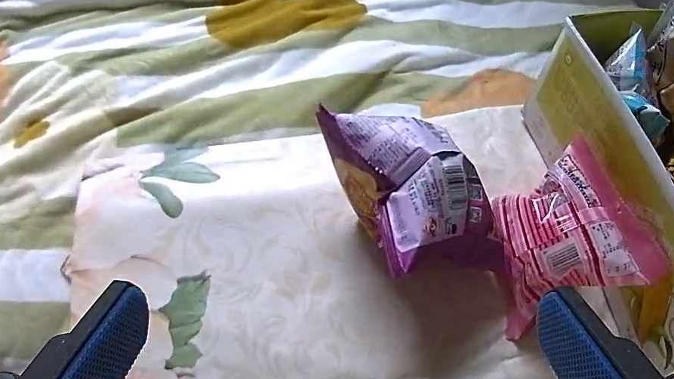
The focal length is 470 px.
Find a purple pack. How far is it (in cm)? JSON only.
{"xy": [418, 195], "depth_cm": 25.7}
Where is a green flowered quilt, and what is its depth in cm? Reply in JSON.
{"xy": [15, 39], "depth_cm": 64.1}
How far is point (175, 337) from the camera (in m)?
0.27
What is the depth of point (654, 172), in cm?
24.7
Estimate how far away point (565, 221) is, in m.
0.27
